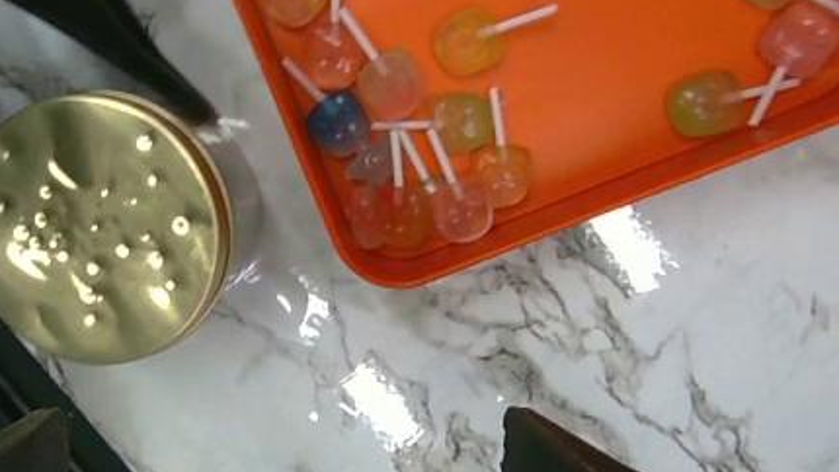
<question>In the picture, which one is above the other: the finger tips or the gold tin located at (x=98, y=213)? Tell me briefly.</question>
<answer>The gold tin located at (x=98, y=213) appears above the finger tips in the picture.</answer>
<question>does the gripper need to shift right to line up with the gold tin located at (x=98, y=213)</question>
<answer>No</answer>
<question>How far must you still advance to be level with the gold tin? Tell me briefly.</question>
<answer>9.1 cm in the pointing direction.</answer>
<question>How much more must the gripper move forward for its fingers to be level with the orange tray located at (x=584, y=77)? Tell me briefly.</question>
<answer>15.2 cm forward.</answer>
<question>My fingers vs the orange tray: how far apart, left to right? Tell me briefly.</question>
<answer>That's 10.0 cm right.</answer>
